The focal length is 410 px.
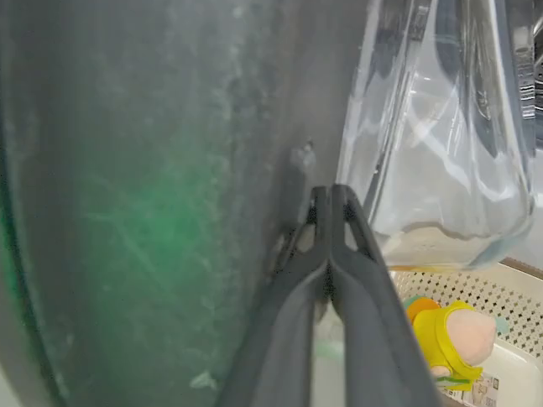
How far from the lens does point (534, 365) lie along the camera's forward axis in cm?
57.0

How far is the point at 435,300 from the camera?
629 mm

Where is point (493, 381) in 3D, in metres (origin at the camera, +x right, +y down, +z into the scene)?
(0.316, 0.258, 0.559)

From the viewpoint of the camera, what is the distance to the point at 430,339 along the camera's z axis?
0.493m

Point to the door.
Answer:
(142, 101)

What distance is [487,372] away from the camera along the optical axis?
566 millimetres

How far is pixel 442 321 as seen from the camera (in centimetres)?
49.9

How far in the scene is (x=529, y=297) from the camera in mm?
544

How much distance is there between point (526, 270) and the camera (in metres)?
0.531

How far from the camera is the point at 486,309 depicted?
59.3 centimetres
